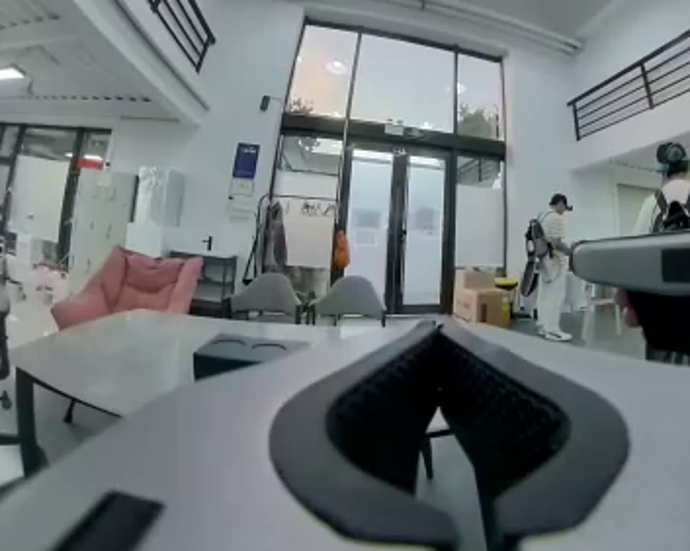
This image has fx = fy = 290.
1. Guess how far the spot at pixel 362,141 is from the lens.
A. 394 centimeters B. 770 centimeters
A
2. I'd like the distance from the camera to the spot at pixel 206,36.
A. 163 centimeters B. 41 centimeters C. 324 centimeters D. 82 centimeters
C
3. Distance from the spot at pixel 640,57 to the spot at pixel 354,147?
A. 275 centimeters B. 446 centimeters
B
